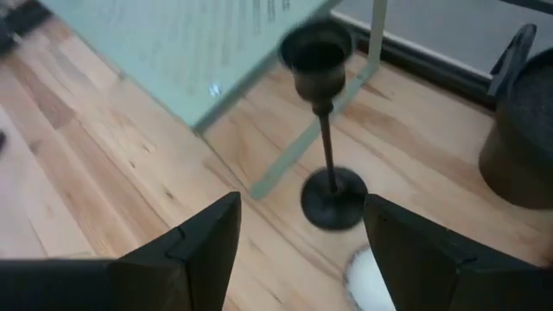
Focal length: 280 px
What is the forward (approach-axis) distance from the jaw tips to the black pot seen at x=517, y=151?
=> Approx. 3.8 in.
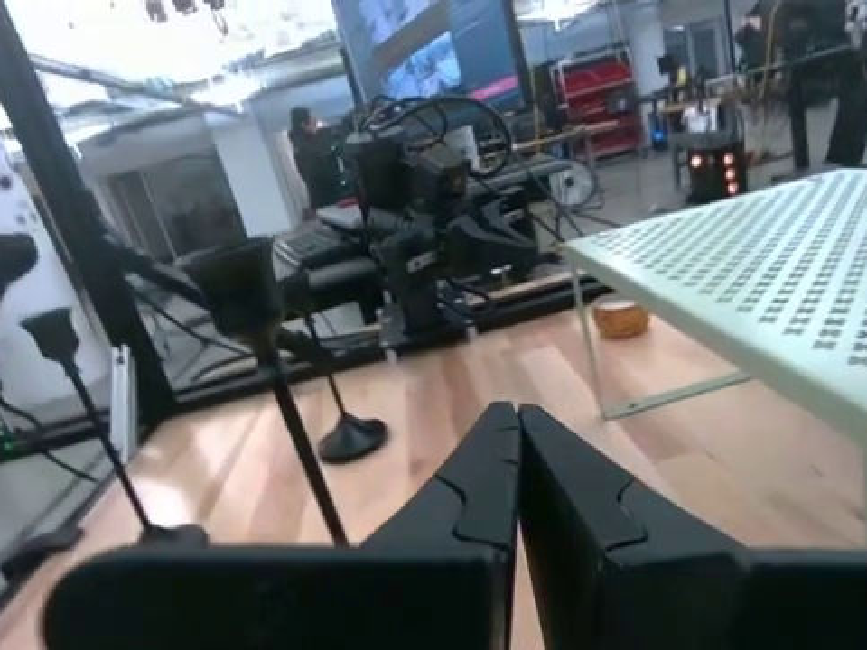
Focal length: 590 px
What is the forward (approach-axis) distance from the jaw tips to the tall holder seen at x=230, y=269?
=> Approx. 3.2 in.
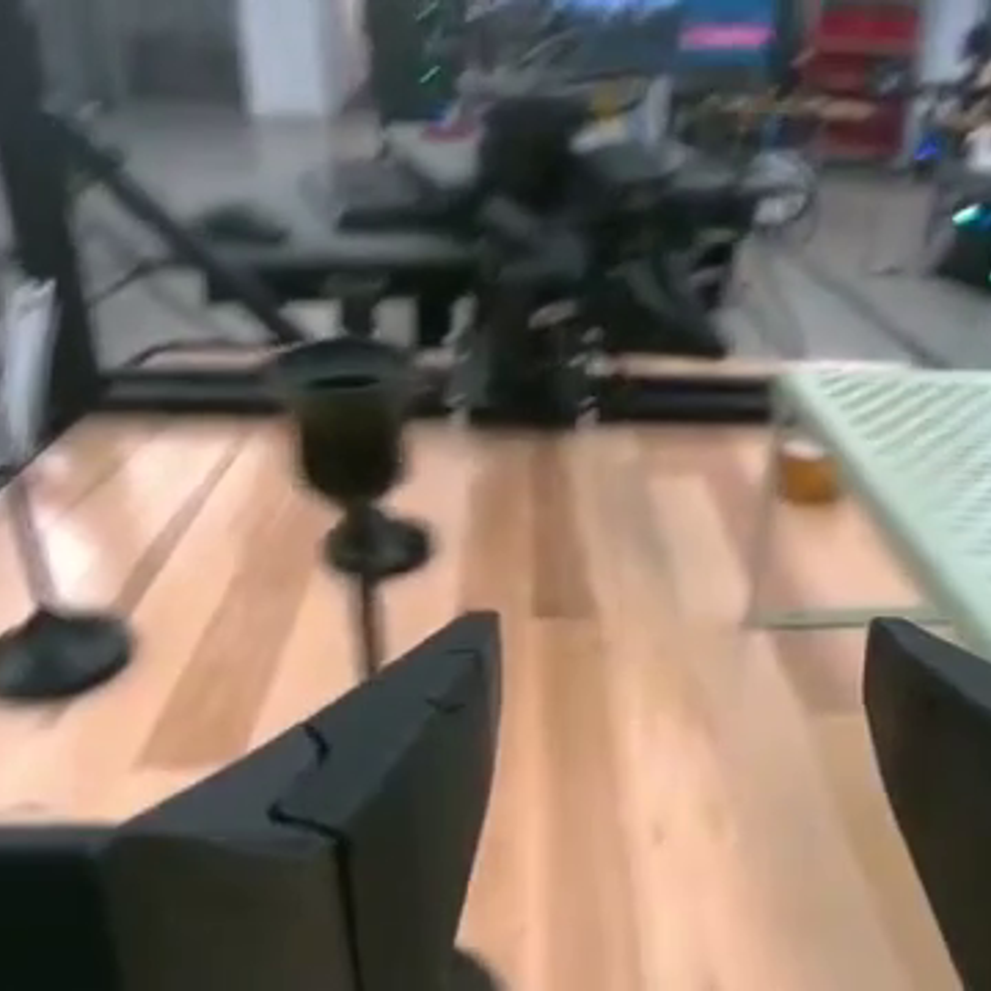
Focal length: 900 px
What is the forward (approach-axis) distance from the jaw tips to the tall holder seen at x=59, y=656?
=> Approx. 10.9 in.
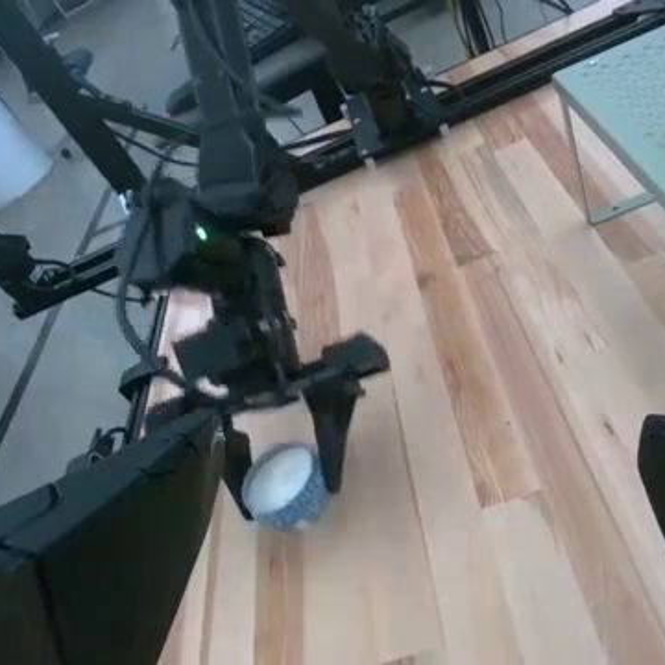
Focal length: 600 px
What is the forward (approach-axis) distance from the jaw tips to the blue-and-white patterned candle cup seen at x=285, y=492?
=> Approx. 10.0 in.
